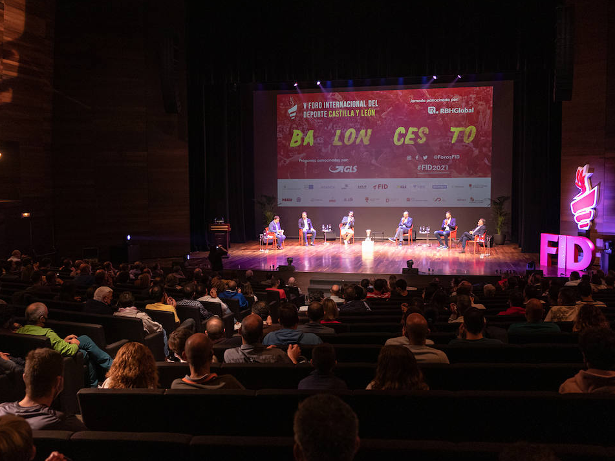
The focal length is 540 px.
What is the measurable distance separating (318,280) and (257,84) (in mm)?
7775

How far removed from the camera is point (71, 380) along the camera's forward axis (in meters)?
3.87

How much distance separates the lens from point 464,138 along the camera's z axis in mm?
14866

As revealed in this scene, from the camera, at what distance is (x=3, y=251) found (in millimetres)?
11955

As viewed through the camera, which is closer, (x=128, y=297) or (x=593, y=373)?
(x=593, y=373)

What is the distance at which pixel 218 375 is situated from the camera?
2852mm

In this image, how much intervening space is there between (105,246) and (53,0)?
6138 mm

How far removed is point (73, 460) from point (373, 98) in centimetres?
1435

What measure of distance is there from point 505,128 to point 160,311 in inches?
471

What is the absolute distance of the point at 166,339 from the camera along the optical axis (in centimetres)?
535

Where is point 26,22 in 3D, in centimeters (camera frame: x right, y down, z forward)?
(-632, -470, 1213)

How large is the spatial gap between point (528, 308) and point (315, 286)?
21.6ft

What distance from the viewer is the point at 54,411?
2297mm

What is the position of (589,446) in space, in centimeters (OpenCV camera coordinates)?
(87, 66, 168)

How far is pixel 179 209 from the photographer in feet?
47.6

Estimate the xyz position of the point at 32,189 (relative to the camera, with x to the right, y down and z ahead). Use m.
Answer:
(-6.55, -0.98, 12.93)

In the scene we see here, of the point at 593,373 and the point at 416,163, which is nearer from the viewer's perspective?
the point at 593,373

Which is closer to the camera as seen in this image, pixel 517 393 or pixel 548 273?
pixel 517 393

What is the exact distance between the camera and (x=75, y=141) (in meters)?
13.7

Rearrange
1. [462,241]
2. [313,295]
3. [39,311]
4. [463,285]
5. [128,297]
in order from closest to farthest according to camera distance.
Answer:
[39,311] < [128,297] < [463,285] < [313,295] < [462,241]

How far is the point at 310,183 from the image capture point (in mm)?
16154

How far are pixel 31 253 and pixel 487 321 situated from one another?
35.8 ft

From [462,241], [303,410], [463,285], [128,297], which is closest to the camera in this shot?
[303,410]
